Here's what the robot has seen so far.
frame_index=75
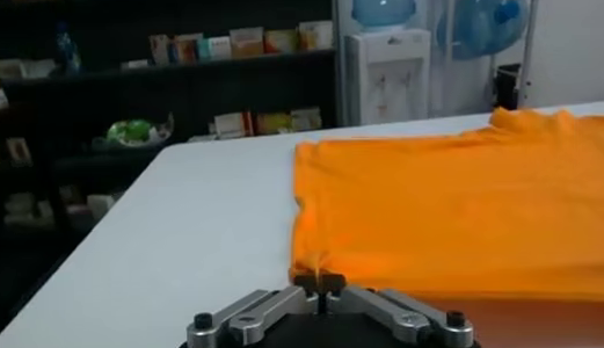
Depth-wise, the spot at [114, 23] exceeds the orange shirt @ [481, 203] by 1.383 meters.
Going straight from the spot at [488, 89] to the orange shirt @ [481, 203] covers 1.854 meters.
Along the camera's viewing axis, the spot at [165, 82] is 1.883 meters out.
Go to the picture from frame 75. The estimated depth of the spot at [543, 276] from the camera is 0.277 meters.
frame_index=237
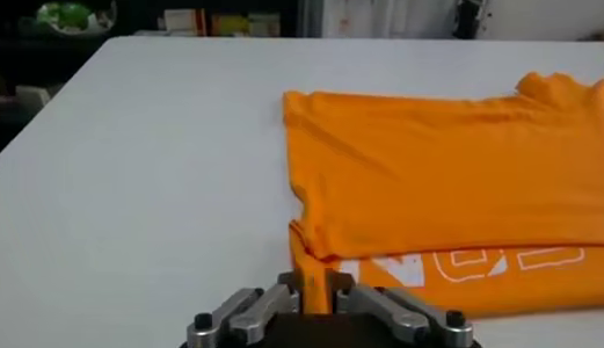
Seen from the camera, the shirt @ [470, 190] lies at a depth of 0.345 meters.
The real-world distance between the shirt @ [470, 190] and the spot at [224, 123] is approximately 0.265 meters.
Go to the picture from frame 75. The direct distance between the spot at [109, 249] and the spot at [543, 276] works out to 0.401 meters.
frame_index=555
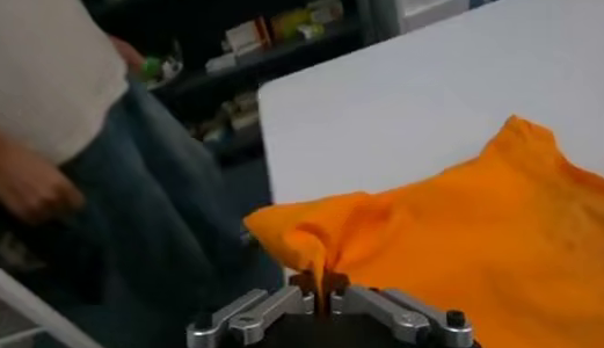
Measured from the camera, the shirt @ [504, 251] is 0.272 meters away.
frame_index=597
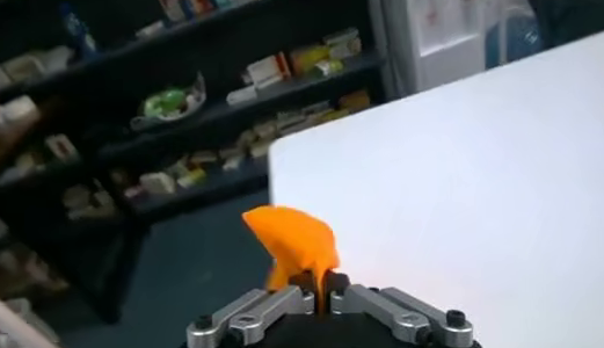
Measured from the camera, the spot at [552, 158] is 0.420 meters away.
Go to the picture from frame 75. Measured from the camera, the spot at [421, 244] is 0.347 meters away.
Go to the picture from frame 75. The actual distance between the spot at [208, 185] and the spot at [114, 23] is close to 1.624 meters.
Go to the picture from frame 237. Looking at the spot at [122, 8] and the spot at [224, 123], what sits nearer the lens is the spot at [224, 123].
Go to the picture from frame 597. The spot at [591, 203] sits 0.359 meters from the camera.
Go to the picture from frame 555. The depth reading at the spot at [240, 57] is 1.670 meters.
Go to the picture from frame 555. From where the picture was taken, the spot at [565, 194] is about 0.288 meters away.
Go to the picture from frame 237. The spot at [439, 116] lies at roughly 0.453 meters from the camera.
